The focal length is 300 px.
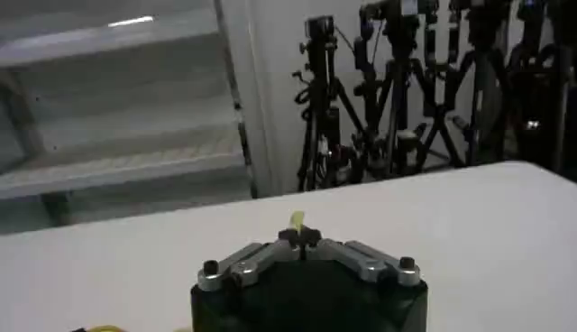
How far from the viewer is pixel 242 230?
0.381m

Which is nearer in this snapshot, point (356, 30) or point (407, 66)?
point (407, 66)

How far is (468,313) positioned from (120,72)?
4.327 ft

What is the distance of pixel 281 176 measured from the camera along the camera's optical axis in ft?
4.781

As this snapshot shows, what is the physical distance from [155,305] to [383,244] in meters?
0.236

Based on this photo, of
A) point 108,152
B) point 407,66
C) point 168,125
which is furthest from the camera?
point 168,125

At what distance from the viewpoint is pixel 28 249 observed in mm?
411

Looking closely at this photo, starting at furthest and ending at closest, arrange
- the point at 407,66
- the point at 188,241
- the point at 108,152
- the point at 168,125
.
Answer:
the point at 168,125 > the point at 108,152 > the point at 407,66 > the point at 188,241

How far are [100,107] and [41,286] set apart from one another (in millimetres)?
1066

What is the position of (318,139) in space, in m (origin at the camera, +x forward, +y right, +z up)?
(0.979, 0.087, 0.105)

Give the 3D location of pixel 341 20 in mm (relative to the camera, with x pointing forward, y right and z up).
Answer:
(1295, 214, 659)

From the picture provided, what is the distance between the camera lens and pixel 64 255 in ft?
1.259

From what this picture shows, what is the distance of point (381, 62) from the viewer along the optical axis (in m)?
1.110

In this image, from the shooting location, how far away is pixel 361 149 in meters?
1.000

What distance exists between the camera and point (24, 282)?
1.122 ft

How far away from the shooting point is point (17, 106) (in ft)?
3.826

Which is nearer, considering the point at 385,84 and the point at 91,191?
the point at 385,84

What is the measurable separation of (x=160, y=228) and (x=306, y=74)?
104.7cm

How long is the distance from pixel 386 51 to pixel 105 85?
108.9cm

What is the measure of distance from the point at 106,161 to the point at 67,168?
0.428ft

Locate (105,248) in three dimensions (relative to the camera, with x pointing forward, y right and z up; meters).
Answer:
(0.386, -0.243, -0.100)

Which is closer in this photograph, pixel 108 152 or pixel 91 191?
pixel 108 152

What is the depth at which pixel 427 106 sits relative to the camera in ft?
3.542
